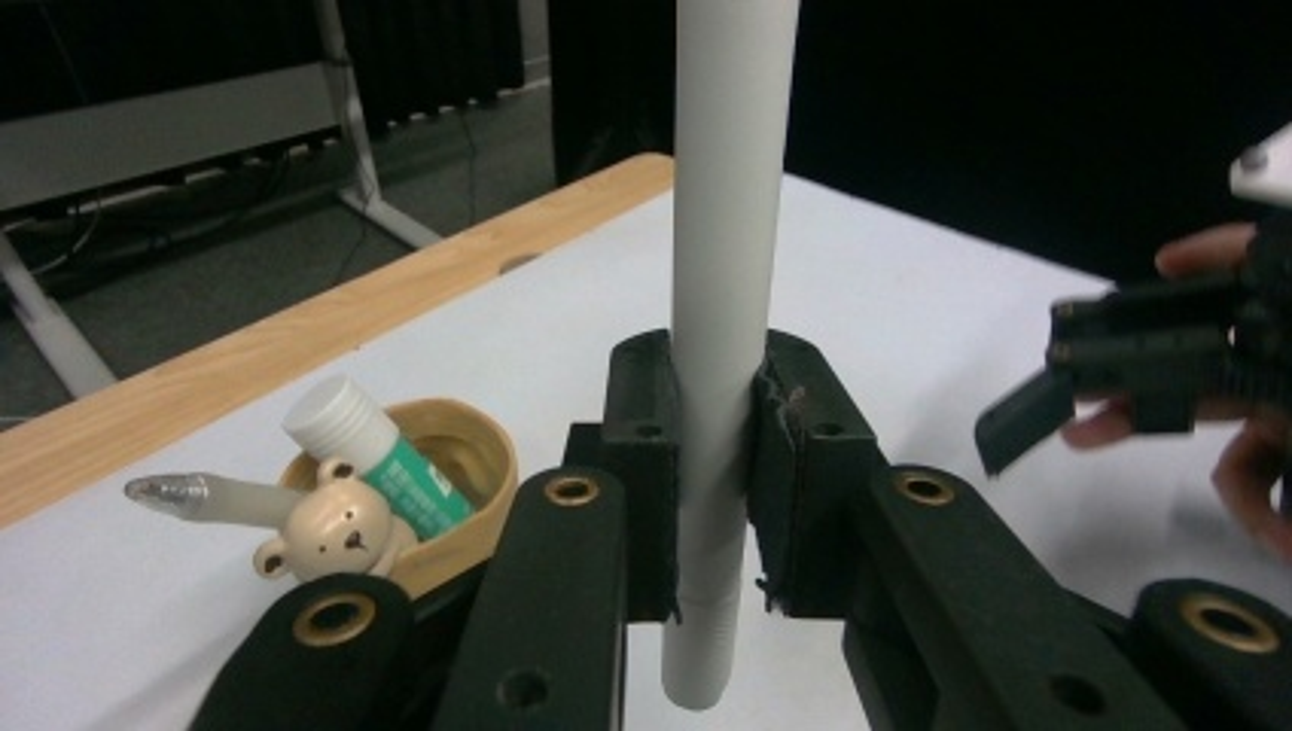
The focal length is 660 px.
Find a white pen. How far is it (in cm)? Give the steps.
Pixel: (202, 497)
Edges: (126, 489), (289, 505)
Apparent span = sqrt((289 - 126)**2 + (505 - 489)**2) = 164 px
Physical span ~ 4.1 cm
Depth = focal length * physical span / apparent span = 660 * 4.1 / 164 = 16.5 cm
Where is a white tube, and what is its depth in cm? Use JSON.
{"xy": [732, 31], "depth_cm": 7.2}
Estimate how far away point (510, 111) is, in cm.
243.9
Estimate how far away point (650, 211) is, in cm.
53.8
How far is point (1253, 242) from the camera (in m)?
0.216
